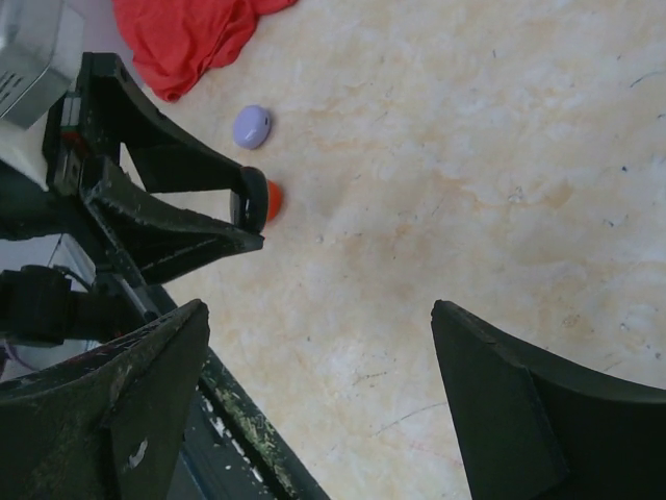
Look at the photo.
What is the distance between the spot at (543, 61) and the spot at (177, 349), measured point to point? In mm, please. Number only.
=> 304
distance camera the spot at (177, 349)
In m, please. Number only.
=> 0.120
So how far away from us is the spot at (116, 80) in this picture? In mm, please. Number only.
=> 212
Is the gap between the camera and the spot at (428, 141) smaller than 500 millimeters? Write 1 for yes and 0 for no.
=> 1
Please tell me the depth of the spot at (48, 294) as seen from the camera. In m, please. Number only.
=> 0.460
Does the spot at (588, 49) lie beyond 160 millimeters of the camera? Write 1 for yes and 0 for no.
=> 1
